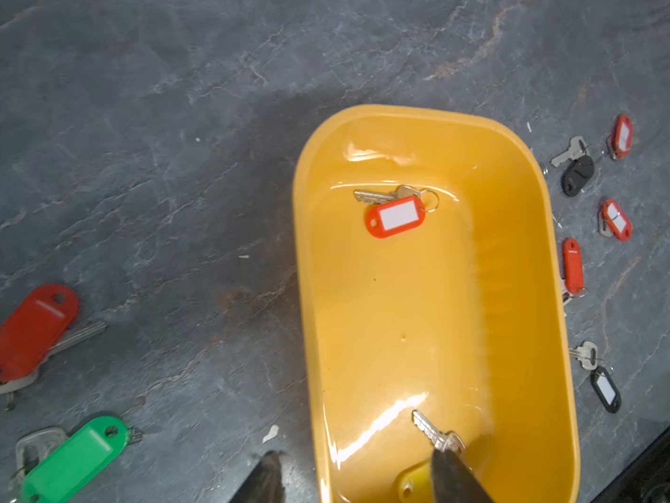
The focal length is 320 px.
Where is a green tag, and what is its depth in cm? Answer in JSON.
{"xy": [94, 445], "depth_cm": 16.4}
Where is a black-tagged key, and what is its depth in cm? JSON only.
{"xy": [579, 171], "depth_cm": 30.9}
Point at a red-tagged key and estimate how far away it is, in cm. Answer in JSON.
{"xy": [12, 353], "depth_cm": 15.5}
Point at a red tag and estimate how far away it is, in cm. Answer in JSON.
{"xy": [570, 247], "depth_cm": 29.9}
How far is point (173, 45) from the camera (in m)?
0.194
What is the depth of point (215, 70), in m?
0.202
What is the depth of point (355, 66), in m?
0.236
